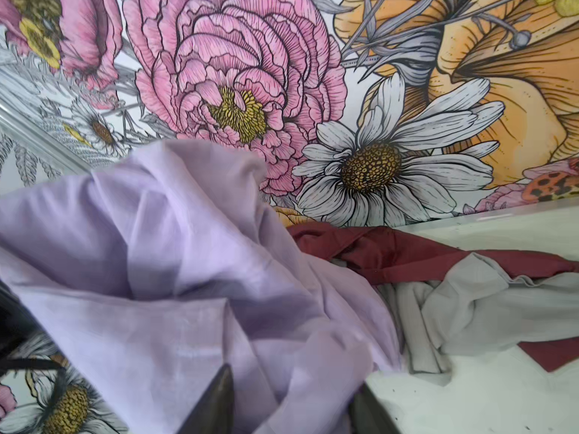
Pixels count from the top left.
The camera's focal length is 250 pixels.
### If the robot grabbed at the view's centre and missed the lilac cloth seen at 160,272, on which side of the lilac cloth seen at 160,272 did that attempt land, left or right?
right

### If arms enter from the left and right edges of the photo and the nearer arm always does the grasp, should the left arm take the maroon cloth seen at 392,256?
no

